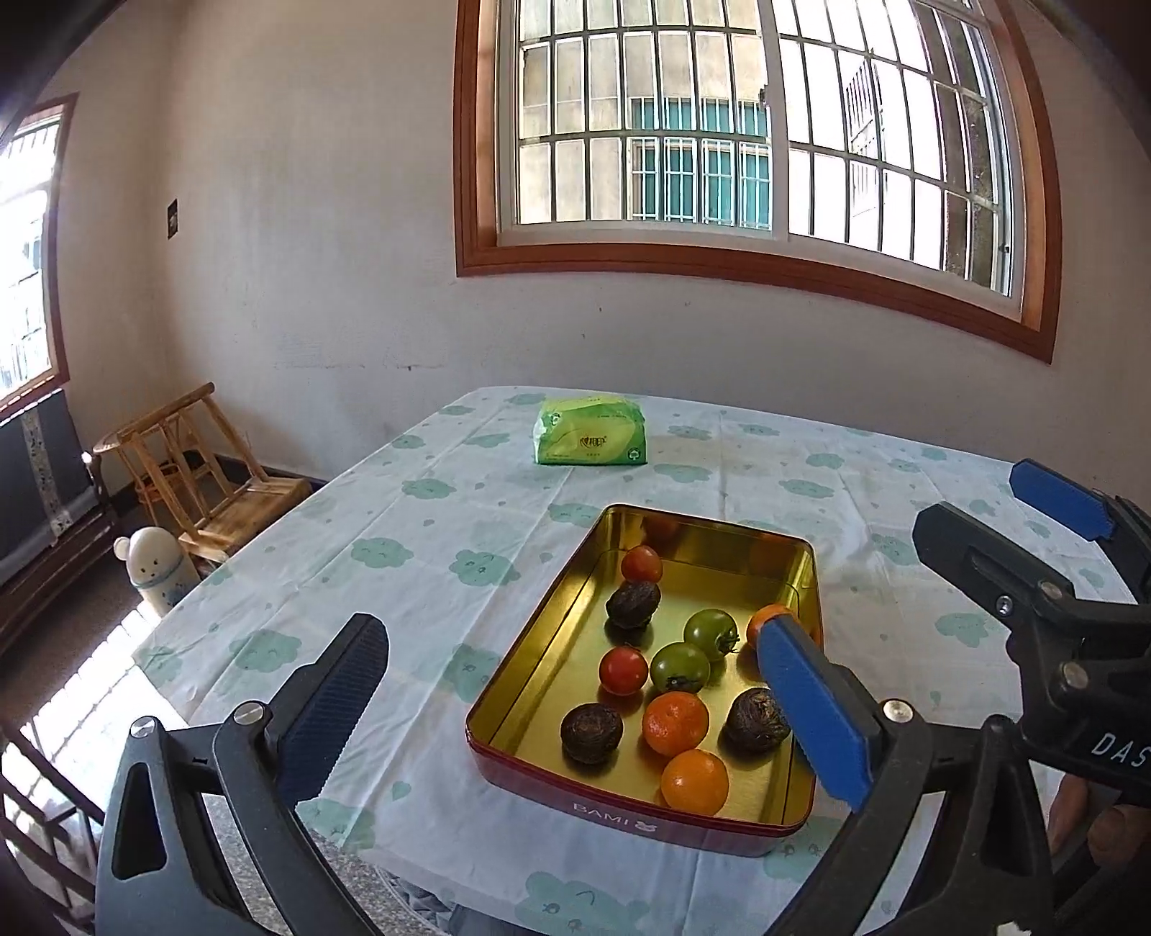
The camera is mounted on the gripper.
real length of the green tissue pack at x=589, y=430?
about 13 centimetres
